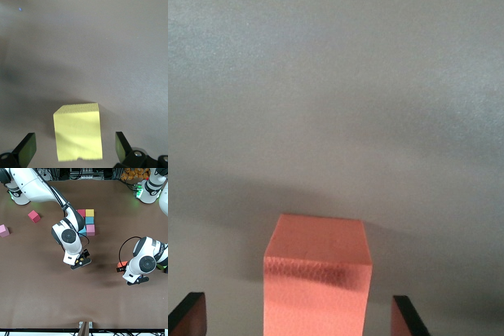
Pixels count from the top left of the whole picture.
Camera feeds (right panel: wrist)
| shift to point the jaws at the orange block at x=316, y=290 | 9 mm to the right; 5 mm up. |
